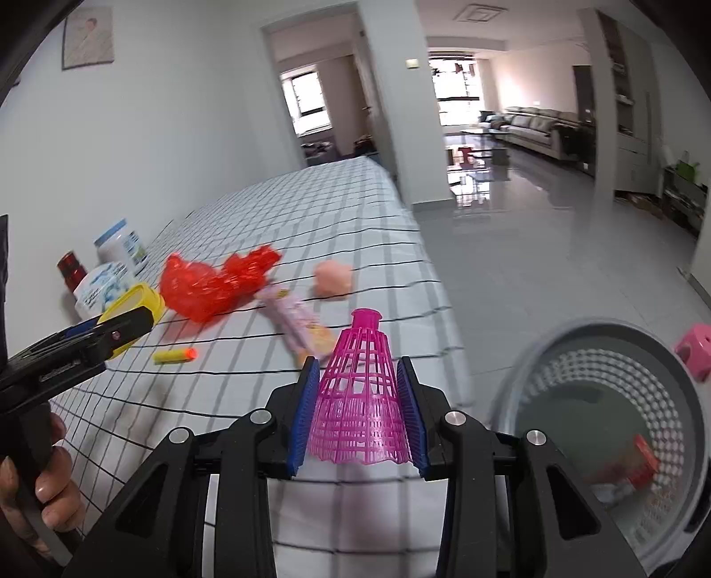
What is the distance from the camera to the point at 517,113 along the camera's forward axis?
156.95 inches

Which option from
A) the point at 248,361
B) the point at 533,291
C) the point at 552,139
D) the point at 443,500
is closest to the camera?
the point at 443,500

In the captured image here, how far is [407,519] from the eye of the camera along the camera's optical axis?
0.115 meters

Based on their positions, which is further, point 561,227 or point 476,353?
point 561,227

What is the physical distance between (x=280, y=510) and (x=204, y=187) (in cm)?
148.0

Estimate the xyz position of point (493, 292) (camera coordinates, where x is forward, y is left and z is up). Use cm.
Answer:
(128.9, -71.1, 5.7)

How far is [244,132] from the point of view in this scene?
1614mm

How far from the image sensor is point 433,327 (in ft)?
0.732

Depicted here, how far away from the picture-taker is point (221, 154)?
1.335 m

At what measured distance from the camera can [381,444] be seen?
3.78 inches

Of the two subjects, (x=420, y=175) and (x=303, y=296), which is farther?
(x=420, y=175)

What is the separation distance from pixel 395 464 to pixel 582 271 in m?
1.756

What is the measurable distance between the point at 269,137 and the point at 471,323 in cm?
198.8

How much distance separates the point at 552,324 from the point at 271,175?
221.1 centimetres

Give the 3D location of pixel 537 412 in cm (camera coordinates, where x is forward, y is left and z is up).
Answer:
(26.7, -22.7, -13.6)

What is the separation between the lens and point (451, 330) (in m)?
0.212

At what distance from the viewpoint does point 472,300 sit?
50.44 inches

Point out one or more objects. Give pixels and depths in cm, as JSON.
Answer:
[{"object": "pink lattice cone", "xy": [359, 400], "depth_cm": 10.6}]
